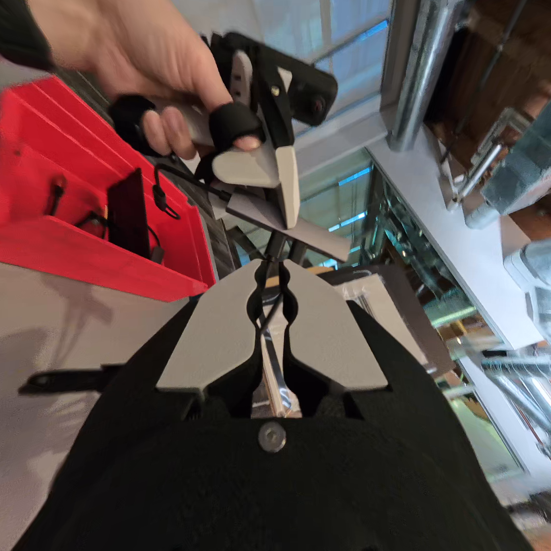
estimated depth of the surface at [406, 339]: 47.7 cm
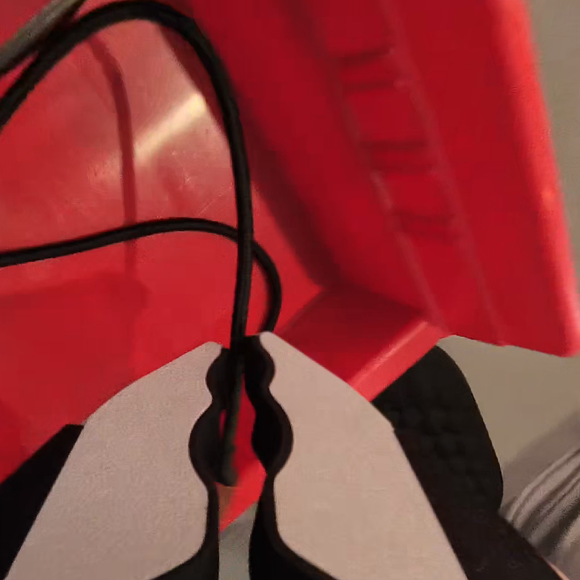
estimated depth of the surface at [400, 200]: 15.8 cm
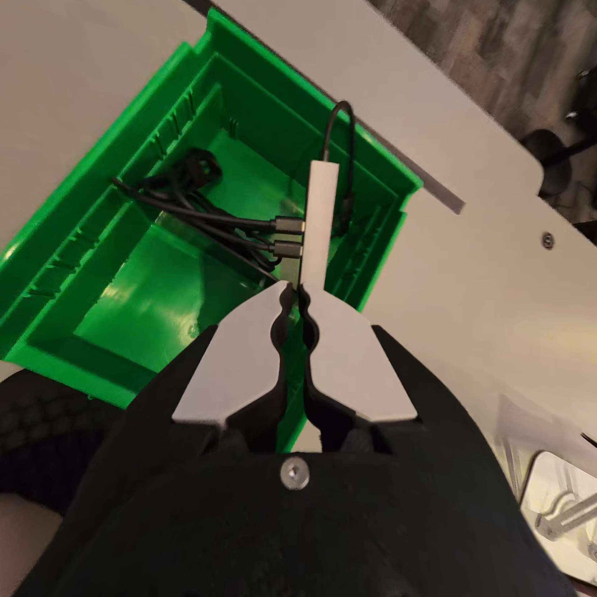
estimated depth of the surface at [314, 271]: 15.5 cm
